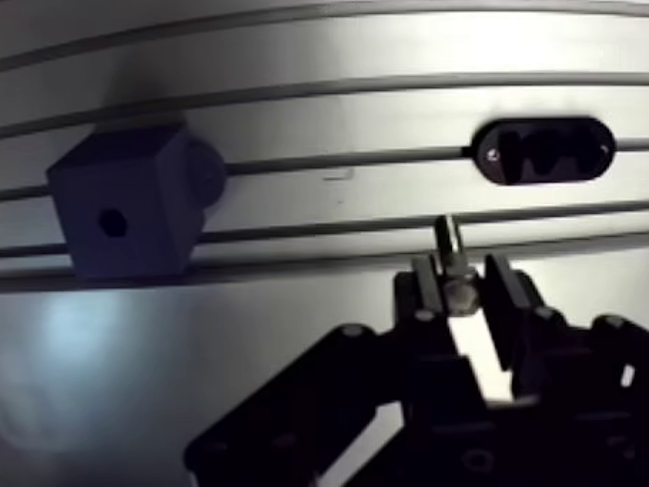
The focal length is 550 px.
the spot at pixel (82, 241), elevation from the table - 66 millimetres
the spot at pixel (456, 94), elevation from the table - 0 millimetres
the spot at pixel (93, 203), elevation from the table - 67 millimetres
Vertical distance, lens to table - 344 millimetres
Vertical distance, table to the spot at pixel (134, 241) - 67 millimetres
